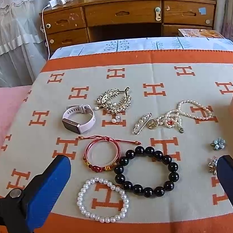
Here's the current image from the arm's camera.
Of the wooden desk at <128, 13> and the pin brooch at <142, 122>, the more distant from the viewpoint is the wooden desk.
Measured from the camera, the crystal hair comb at <114, 99> is 368 millimetres away.
The distance from the camera to the spot at <117, 207> is 222 millimetres.
Checking the spot at <56, 47> against the spot at <108, 187>, the farther from the camera turns out to be the spot at <56, 47>.
Of the spot at <31, 42> and the spot at <103, 193>, the shallower in depth is the spot at <103, 193>.
The spot at <53, 31> is at a depth of 1077 millimetres.
The distance from the camera to the spot at <186, 153> is 258 millimetres.
